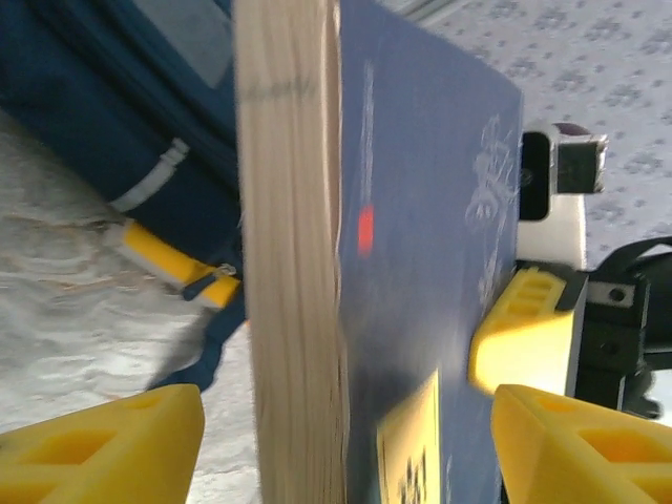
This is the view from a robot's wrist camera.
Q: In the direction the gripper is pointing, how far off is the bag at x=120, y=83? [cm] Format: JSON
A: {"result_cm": 19.2}
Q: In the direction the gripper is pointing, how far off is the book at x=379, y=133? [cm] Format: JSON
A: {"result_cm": 0.6}
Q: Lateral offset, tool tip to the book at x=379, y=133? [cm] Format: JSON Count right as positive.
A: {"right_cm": 0.5}
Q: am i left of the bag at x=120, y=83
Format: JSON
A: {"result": false}
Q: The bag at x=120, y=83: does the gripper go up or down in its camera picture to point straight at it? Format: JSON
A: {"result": "up"}
